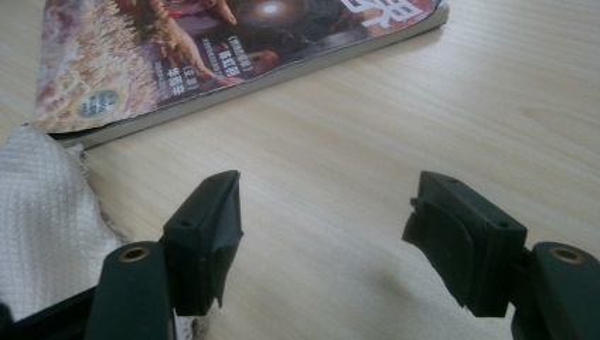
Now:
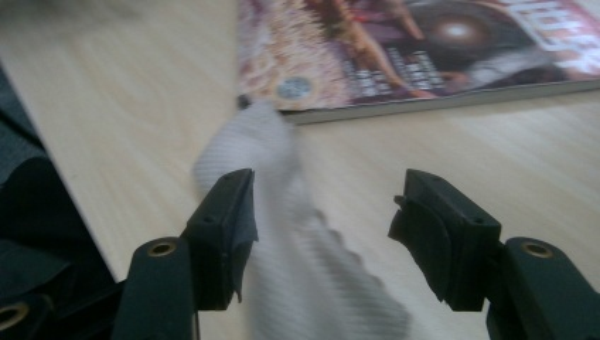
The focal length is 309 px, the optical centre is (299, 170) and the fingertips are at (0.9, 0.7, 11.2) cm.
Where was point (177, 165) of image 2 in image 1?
out of view
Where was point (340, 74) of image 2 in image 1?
[149, 77]
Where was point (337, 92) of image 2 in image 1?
[144, 98]
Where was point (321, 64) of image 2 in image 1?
[131, 71]
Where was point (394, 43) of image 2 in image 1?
[207, 33]
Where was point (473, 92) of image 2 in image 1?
[280, 68]
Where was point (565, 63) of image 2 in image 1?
[369, 21]
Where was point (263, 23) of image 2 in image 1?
[72, 38]
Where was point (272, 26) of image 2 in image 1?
[81, 39]
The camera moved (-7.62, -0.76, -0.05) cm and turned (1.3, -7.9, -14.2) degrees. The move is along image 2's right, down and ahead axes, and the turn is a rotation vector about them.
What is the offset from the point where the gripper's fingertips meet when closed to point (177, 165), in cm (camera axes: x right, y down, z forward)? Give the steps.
In image 1: out of view, so can't triangulate
Estimated depth ≈ 17.4 cm
Right of the camera = (x − centre x) × depth ÷ focal length = (177 − 299) × 17.4 ÷ 309 = -6.9 cm
Down from the camera = (y − centre y) × depth ÷ focal length = (165 − 170) × 17.4 ÷ 309 = -0.3 cm
Offset = (right, down, depth) − fingertips = (-6.9, -0.3, 17.4) − (0.9, 0.7, 11.2) = (-7.8, -1.0, 6.2) cm
Between the fingers? no
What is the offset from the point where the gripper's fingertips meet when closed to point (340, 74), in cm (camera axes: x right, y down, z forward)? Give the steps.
In image 1: (149, 77)
Lens distortion: small
With the camera's turn undone = (149, 77) rotated by (-1.3, 7.9, 14.2) degrees = (224, 62)
Shift in x = 224 − 340 = -116 px
Pixels from centre = 224 − 299 = -75 px
Depth = (focal length × move right − pixels from centre × move ahead) ÷ shift = (309 × (-7.62) − (-75) × (-0.05)) ÷ (-116) = (-2354.58 − 3.75) ÷ (-116) = -2358.33 ÷ (-116) = 20.3 cm
Right of the camera = (x − centre x) × depth ÷ focal length = (340 − 299) × 20.3 ÷ 309 = 2.7 cm
Down from the camera = (y − centre y) × depth ÷ focal length = (74 − 170) × 20.3 ÷ 309 = -6.3 cm
Offset = (right, down, depth) − fingertips = (2.7, -6.3, 20.3) − (0.9, 0.7, 11.2) = (1.8, -7.0, 9.1) cm
Between the fingers? no
